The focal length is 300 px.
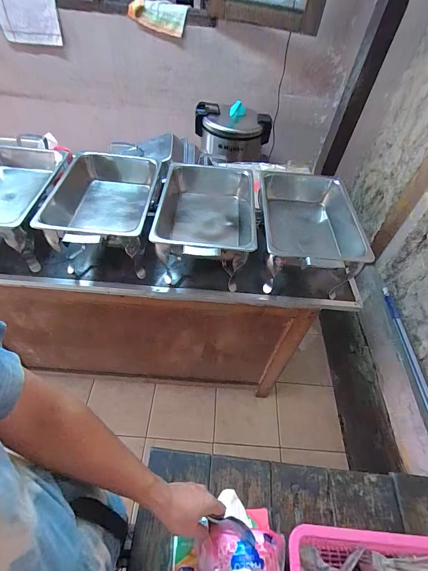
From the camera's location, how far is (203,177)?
923mm

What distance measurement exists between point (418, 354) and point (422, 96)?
4.249 feet

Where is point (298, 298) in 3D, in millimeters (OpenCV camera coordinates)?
(239, 37, 836)

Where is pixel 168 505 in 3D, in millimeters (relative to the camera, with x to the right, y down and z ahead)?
(-73, 353, 474)

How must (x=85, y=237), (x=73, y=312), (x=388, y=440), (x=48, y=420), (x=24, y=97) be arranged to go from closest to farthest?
(x=48, y=420) < (x=85, y=237) < (x=73, y=312) < (x=388, y=440) < (x=24, y=97)

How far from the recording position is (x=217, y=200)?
0.94 m

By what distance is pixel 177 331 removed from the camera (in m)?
1.01

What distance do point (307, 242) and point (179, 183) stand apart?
436mm

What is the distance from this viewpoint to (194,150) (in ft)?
3.46

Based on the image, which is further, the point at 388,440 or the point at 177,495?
the point at 388,440

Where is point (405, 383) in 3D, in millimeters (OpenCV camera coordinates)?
(928, 474, 1431)

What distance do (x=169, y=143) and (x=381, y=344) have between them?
1440 millimetres

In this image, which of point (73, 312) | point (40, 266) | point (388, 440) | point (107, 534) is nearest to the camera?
point (107, 534)

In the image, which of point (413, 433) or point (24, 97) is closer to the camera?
point (413, 433)

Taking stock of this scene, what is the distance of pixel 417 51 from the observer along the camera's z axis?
5.192 feet

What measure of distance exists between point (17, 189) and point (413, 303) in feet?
5.80

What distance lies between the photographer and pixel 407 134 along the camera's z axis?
64.65 inches

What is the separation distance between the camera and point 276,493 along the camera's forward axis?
62.9cm

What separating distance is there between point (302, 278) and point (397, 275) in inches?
41.23

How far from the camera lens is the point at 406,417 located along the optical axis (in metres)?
1.37

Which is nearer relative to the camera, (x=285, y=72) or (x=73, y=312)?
(x=73, y=312)

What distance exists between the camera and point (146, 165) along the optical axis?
91.1 cm

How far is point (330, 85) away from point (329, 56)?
0.552 feet
